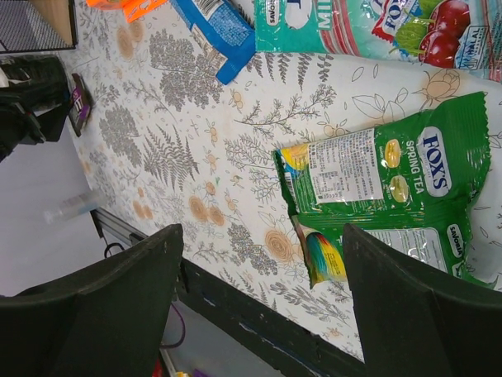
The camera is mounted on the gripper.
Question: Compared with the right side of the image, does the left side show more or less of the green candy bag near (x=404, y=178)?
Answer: Less

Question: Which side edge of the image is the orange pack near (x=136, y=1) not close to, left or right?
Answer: Right

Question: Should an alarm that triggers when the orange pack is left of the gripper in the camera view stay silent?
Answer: No

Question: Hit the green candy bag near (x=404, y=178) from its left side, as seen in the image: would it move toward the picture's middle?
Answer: No

